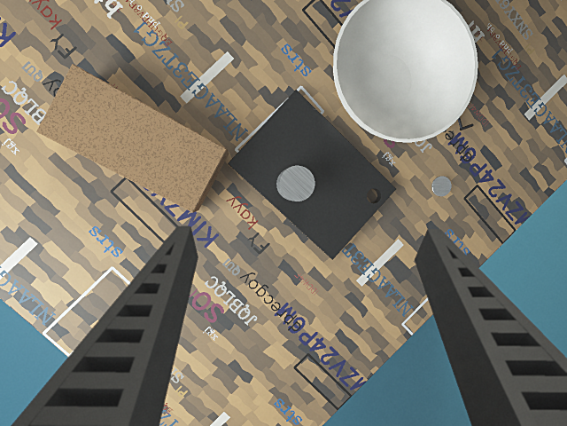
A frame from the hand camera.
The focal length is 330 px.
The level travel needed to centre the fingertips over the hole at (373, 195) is 11.0 cm.
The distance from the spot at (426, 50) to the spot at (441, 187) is 14.1 cm.
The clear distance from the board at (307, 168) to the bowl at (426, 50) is 2.1 cm.
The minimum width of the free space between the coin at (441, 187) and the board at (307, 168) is 4.4 cm.
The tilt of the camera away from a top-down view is 8 deg.
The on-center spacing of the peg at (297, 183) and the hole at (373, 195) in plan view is 8.5 cm.
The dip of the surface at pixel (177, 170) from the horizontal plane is 0 deg.
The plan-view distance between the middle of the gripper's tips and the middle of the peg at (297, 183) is 3.5 cm.
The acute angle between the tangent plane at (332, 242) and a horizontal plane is 0 deg.
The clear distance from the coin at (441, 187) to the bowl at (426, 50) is 6.0 cm.
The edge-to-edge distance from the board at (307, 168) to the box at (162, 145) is 0.4 cm.
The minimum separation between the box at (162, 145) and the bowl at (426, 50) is 11.0 cm.
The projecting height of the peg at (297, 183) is 3.0 cm.
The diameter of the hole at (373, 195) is 1.5 cm.
